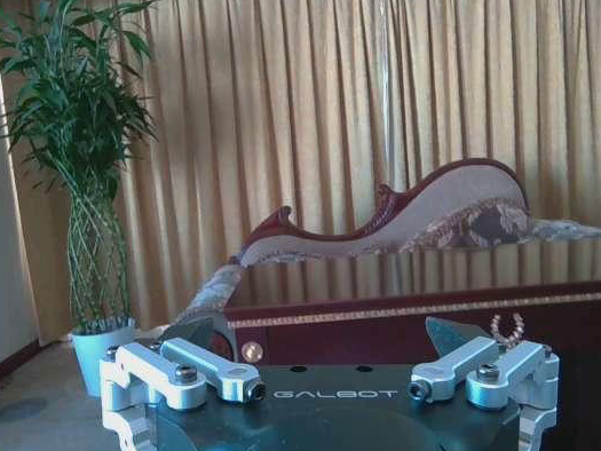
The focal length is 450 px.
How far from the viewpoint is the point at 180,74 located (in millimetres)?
2963

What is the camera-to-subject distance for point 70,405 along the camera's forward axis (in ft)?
7.503

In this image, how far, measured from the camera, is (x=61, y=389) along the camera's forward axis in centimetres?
247.1

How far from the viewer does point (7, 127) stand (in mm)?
2884

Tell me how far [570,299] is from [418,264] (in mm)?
355

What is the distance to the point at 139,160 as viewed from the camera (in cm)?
301.7

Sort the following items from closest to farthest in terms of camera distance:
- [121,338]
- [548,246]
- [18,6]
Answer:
[548,246] → [121,338] → [18,6]

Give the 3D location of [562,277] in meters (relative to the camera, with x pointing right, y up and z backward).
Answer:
(0.566, -0.112, -0.971)

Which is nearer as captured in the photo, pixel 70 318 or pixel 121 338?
pixel 121 338

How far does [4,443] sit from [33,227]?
1.478m

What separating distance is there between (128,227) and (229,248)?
693 mm

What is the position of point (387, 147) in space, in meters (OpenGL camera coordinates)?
(0.584, 0.528, -3.030)

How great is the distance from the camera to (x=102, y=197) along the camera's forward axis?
93.64 inches

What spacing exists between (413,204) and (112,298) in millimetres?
1754

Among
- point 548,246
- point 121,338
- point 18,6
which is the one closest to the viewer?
point 548,246

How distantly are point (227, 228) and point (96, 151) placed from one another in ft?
3.449

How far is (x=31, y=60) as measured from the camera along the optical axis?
213.0cm

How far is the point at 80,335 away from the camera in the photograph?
229.5 centimetres

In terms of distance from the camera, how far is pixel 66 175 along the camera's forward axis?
7.549 feet

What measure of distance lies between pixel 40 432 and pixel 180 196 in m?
1.568

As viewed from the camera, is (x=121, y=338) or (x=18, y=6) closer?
(x=121, y=338)

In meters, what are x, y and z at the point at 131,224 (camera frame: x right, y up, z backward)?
(-1.149, 0.005, -3.046)
